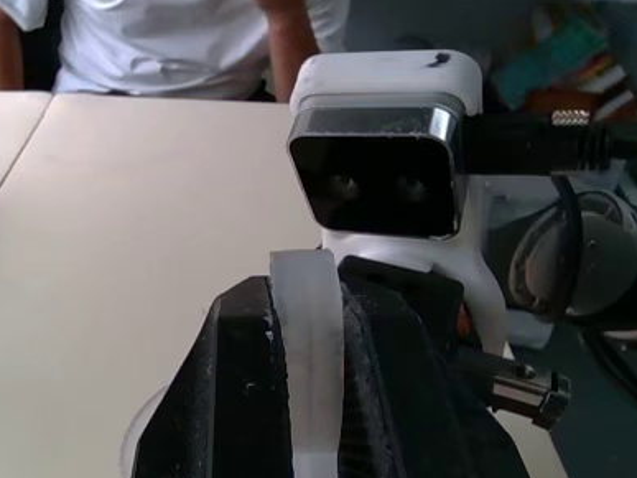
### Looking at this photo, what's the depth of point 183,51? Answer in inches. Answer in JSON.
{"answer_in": 38.6}

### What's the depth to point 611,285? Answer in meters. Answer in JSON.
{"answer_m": 0.290}

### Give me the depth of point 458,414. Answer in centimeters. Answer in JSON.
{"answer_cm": 6.9}

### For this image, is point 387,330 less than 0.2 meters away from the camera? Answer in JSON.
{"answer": true}

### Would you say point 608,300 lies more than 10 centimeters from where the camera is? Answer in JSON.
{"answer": true}

